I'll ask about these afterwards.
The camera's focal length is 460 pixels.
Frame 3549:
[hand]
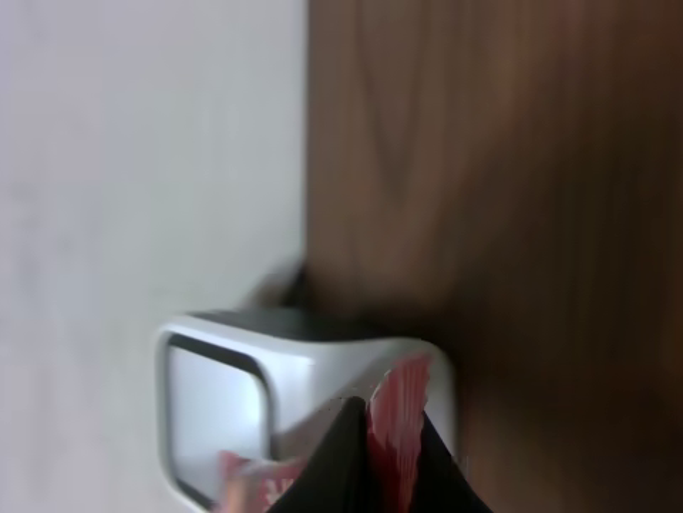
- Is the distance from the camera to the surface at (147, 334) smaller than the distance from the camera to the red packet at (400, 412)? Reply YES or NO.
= NO
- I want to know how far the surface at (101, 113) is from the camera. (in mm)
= 251
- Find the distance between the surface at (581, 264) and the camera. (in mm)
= 122
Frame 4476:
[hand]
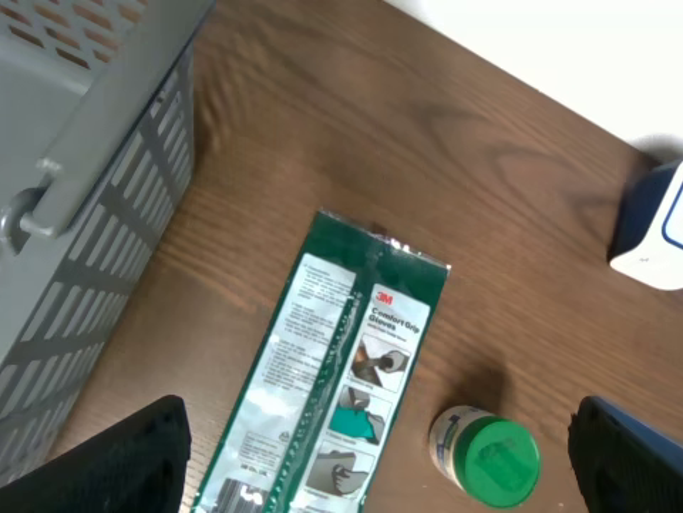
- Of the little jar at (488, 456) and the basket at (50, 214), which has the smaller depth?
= basket
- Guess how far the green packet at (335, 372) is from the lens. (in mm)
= 407
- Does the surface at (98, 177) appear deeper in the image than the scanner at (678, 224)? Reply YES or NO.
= NO
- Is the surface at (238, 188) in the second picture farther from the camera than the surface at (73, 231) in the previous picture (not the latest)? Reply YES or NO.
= YES
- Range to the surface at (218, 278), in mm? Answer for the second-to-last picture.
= 285
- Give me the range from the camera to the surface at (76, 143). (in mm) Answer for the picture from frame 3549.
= 248
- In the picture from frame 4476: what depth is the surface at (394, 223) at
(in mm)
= 454
